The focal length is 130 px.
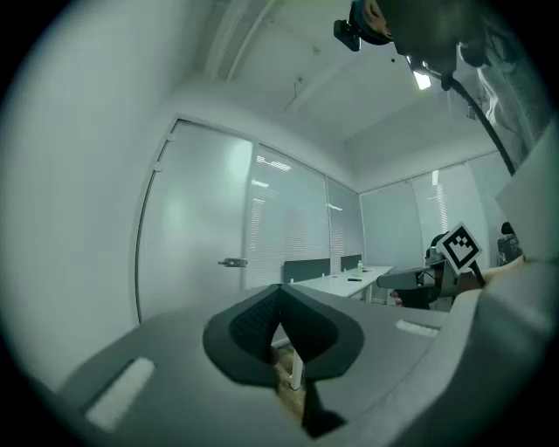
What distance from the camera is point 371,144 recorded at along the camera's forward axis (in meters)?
2.29

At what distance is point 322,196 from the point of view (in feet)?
6.08

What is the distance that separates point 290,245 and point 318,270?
502 mm

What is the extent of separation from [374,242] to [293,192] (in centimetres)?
192.6

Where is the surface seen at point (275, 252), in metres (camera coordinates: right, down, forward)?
(-0.045, 0.330, 1.293)

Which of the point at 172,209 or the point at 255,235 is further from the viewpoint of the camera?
the point at 255,235

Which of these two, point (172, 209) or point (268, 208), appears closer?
point (172, 209)

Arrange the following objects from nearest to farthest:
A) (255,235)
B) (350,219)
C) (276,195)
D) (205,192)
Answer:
(205,192), (255,235), (276,195), (350,219)

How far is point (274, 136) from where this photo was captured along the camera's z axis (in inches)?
60.30

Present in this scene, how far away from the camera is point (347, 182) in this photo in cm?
236.3

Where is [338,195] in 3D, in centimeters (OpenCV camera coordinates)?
(98.9, -40.8, 209.2)

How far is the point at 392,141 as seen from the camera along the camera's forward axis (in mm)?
1921

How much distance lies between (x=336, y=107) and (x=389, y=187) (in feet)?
5.94

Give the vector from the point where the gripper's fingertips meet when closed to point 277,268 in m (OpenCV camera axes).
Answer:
(-0.035, 0.437, 1.165)

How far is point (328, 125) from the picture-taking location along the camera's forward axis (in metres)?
2.32

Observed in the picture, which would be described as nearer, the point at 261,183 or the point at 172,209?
the point at 172,209

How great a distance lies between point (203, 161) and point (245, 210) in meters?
0.60

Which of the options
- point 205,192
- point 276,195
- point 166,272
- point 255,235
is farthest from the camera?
point 276,195

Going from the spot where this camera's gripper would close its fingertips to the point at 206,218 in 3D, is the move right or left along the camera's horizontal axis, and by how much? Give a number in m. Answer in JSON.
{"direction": "left", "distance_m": 0.611}

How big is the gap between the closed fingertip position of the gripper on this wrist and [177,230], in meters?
1.09

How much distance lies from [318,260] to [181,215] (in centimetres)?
150.8

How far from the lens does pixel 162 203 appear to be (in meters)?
0.81

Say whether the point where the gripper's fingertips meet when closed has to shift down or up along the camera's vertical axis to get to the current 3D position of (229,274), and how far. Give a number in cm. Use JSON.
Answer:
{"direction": "down", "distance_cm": 41.0}

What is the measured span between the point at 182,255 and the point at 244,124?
1.50 metres

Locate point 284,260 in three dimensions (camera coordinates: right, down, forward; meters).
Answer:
(0.045, 0.425, 1.332)

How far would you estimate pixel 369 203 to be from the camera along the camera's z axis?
2.38m

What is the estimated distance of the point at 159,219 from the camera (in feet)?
2.60
